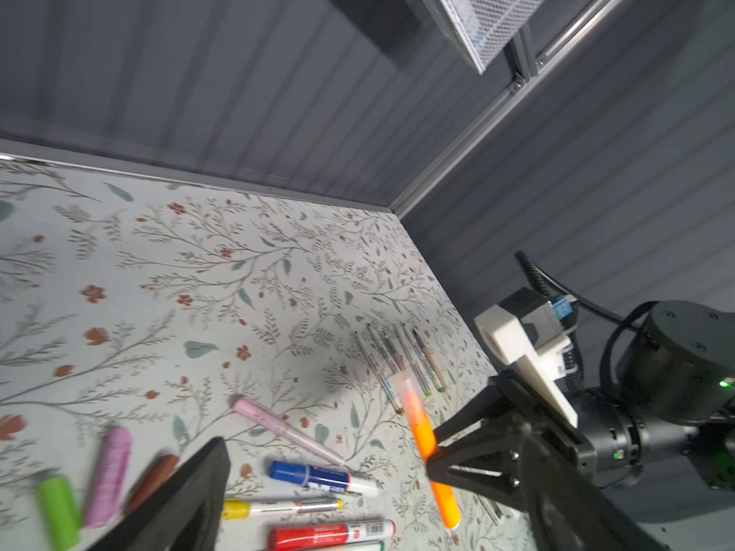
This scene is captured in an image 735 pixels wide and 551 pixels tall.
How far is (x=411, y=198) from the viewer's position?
91.8cm

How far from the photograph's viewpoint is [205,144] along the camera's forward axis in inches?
17.70

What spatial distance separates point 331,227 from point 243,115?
0.787 ft

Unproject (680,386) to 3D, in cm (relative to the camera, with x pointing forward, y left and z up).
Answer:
(19.8, -20.4, -6.8)

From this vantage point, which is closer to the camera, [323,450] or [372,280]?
[323,450]

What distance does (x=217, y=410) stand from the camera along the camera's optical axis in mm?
298

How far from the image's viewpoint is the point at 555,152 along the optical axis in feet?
2.36

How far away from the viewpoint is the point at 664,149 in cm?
61.4

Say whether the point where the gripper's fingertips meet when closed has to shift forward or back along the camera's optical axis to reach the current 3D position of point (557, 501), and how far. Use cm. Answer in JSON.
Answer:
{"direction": "back", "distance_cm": 2.1}

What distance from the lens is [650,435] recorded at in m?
0.23

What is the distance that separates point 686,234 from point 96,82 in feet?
3.17

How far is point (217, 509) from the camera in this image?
88 millimetres

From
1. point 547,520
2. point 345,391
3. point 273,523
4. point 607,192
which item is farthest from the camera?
point 607,192

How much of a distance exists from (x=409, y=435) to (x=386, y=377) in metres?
0.08

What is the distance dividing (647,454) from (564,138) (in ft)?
2.24

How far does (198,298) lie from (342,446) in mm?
231

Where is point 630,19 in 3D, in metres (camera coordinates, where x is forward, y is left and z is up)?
(0.625, -0.541, 0.493)

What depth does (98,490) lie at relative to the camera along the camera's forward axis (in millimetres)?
211

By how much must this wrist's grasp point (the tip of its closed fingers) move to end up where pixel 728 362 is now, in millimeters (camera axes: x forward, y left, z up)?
(89, -218, 2)

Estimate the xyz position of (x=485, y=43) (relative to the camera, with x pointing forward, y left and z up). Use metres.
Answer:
(0.387, -0.149, 0.273)

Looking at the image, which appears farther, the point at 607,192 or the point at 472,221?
the point at 472,221

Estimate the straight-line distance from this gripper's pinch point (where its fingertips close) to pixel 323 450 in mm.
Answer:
282

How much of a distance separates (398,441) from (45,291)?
407 mm

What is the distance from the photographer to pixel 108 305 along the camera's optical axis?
11.18 inches

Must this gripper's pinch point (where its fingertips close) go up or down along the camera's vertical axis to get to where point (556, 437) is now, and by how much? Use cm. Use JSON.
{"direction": "down", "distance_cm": 5.4}

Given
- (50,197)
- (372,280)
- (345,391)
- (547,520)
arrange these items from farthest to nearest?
(372,280) > (345,391) > (50,197) > (547,520)

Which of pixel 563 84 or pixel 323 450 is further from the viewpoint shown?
pixel 563 84
